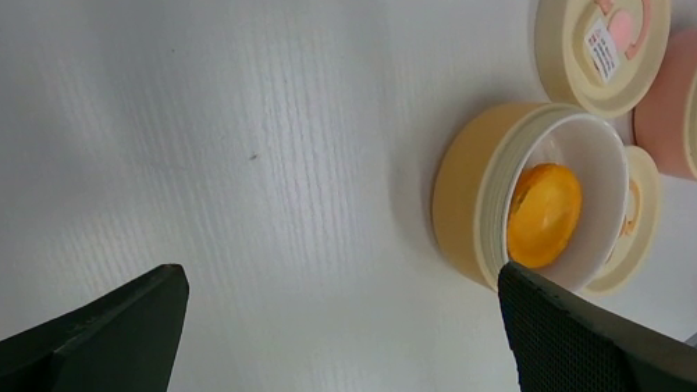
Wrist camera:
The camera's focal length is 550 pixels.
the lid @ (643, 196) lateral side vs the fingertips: right
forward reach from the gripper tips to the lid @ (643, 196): 191 millimetres
